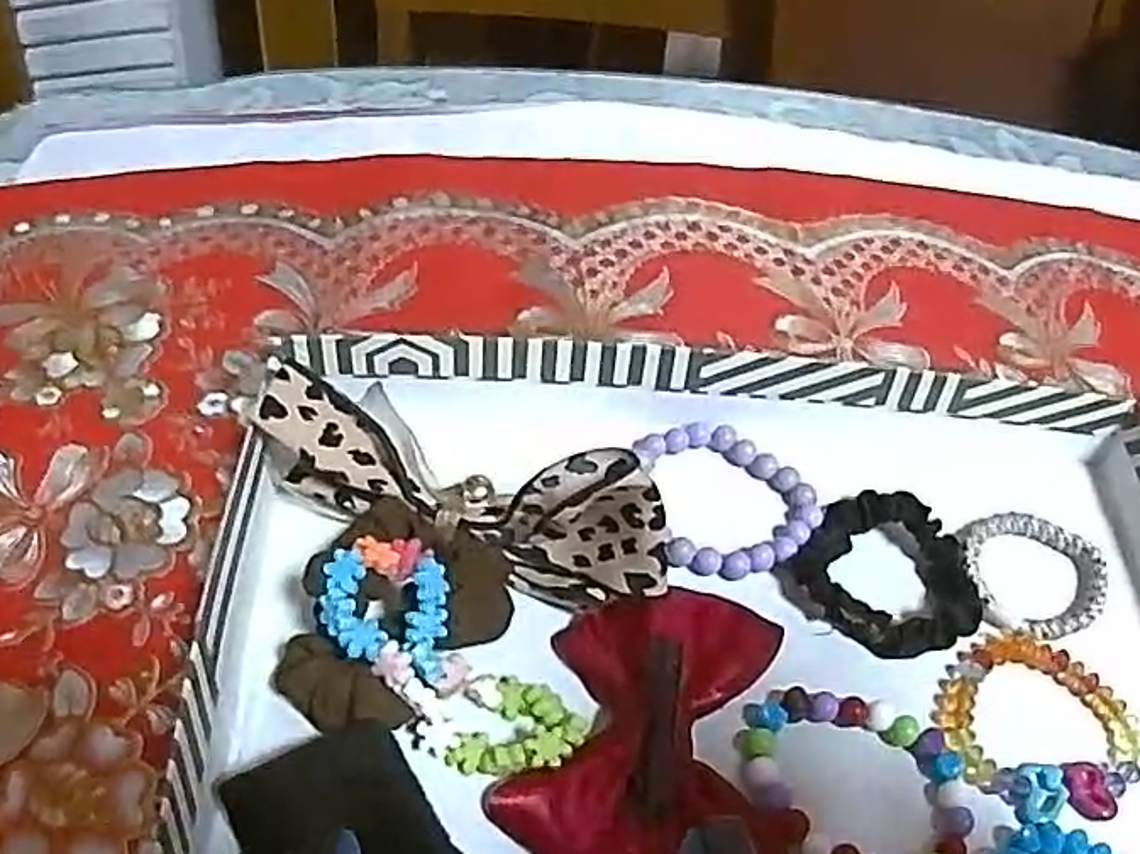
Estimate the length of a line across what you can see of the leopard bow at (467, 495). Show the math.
Physical span ≈ 12.8 cm
Edge pixels: (268, 442), (659, 547)
Apparent span = √((659 - 268)² + (547 - 442)²) = 405 px
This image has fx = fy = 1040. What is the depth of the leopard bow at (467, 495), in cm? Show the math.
Distance = focal length × physical span / apparent span = 1040 × 12.8 / 405 = 32.9 cm
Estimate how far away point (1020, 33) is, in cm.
80.4
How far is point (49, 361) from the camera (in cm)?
39.4
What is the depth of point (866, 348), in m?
0.415
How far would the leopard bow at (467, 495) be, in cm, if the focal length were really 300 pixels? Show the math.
Distance = focal length × physical span / apparent span = 300 × 12.8 / 405 = 9.5 cm
